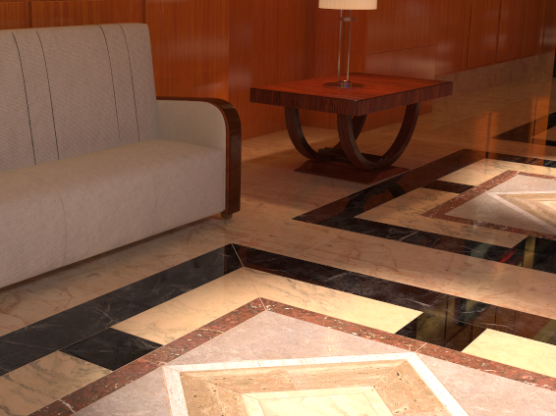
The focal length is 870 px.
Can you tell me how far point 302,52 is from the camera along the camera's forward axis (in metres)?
6.76

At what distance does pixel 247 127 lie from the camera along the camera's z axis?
6.30 metres

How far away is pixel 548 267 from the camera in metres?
3.75

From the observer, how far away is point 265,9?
624 centimetres

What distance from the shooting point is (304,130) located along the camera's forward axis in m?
6.76

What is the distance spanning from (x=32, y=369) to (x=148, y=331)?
0.45m

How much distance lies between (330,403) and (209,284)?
1.03 meters

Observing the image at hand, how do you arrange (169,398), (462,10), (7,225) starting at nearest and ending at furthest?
(169,398)
(7,225)
(462,10)

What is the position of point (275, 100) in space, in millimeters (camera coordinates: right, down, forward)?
(-15, -612, 4942)

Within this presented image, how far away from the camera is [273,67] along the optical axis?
6458 mm

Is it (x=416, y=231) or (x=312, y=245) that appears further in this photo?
(x=416, y=231)

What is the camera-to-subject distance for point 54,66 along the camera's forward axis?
3.72m

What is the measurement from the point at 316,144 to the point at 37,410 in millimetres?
4038

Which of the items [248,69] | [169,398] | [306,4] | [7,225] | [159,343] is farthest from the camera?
[306,4]

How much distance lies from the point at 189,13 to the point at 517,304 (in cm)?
261

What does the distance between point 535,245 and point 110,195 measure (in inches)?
76.4

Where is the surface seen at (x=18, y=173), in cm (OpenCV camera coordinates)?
(-103, -14, 339)

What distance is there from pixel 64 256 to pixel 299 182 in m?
2.00

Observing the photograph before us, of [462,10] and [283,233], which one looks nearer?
[283,233]

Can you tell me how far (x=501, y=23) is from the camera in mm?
9333

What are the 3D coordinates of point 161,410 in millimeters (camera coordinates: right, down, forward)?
(-326, 566, 2432)

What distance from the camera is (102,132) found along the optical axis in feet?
13.0

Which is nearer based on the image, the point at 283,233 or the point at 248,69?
the point at 283,233
